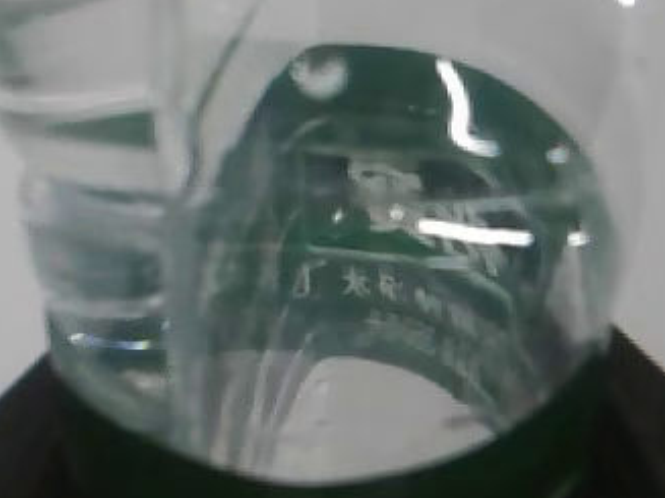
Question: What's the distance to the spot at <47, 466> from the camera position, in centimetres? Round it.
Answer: 9

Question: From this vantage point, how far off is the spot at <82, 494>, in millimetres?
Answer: 94

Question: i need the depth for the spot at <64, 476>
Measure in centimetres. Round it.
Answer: 9

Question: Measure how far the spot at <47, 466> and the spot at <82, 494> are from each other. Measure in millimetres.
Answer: 9

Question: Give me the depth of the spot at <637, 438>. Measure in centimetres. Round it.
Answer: 9

